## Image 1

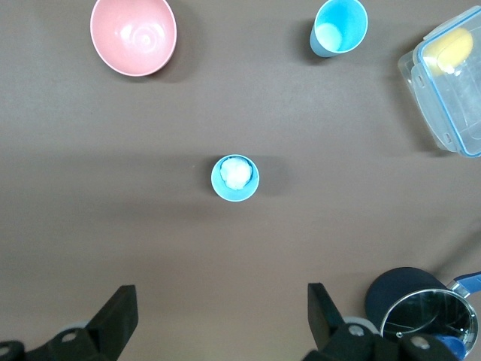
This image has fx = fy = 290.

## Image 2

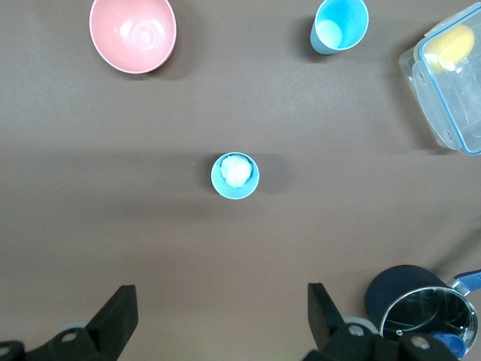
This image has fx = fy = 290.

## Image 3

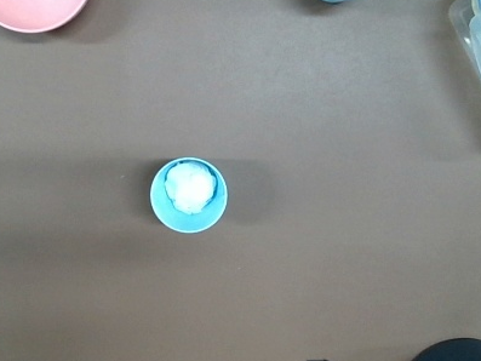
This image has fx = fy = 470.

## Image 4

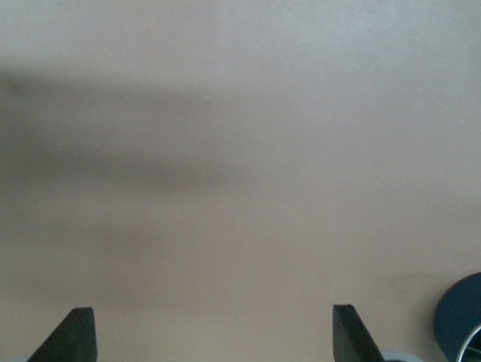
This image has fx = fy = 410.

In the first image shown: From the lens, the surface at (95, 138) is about 536 mm away.
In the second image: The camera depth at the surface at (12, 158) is 546 mm.
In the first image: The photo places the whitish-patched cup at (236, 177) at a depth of 524 mm.
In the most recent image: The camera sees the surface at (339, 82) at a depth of 487 mm.
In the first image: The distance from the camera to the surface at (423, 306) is 564 mm.
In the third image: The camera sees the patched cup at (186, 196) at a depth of 525 mm.
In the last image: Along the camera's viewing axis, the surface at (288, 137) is 511 mm out.
